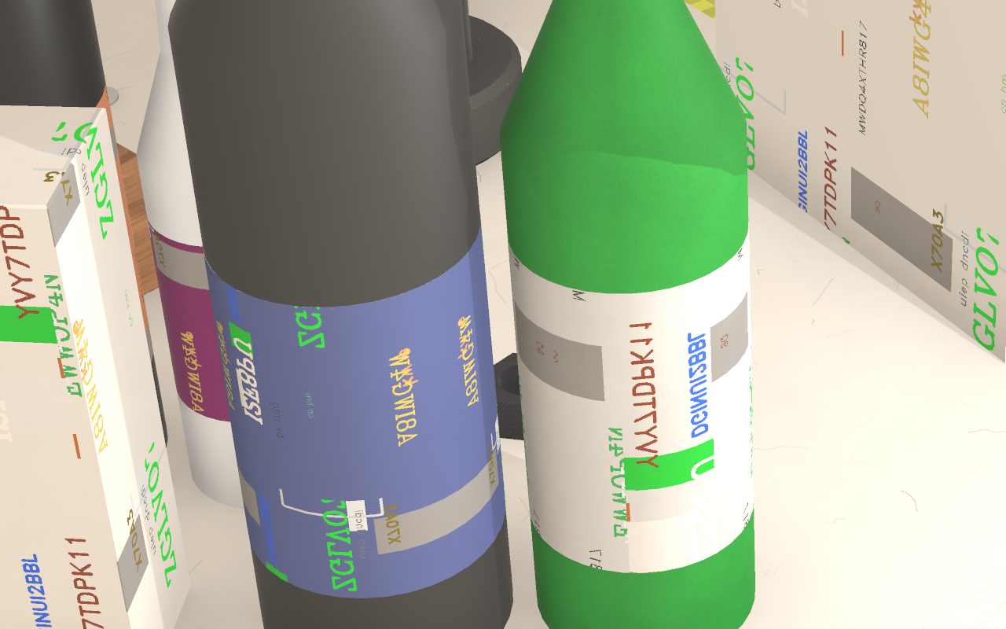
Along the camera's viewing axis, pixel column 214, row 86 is 75.3 cm out.
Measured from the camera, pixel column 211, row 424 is 94.0 cm away.
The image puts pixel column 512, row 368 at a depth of 99.2 cm.
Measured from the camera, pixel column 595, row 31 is 76.0 cm away.
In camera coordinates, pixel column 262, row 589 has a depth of 87.8 cm.
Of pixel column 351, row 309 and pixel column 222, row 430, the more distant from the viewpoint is pixel column 222, row 430.
